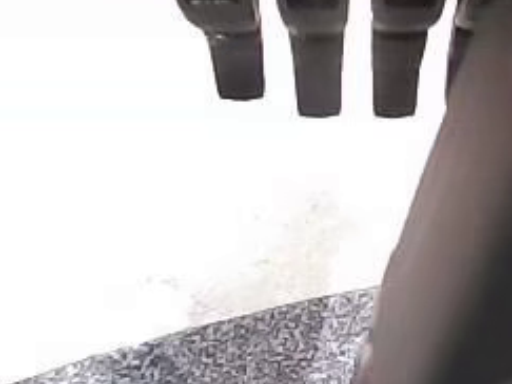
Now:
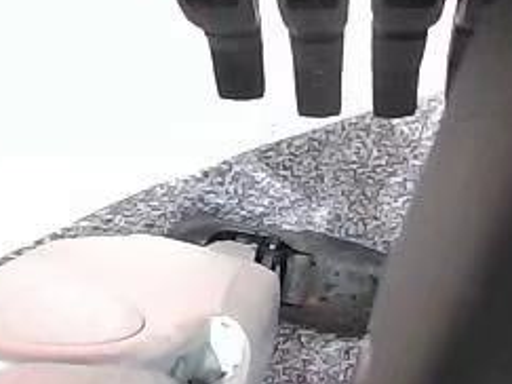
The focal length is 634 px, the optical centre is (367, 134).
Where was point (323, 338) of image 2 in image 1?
out of view
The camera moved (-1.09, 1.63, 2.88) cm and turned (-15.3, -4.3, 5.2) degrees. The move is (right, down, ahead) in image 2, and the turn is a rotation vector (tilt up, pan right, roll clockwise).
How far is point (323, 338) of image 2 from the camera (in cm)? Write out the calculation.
Same point in image 1: out of view, so can't triangulate
Depth ≈ 49.6 cm
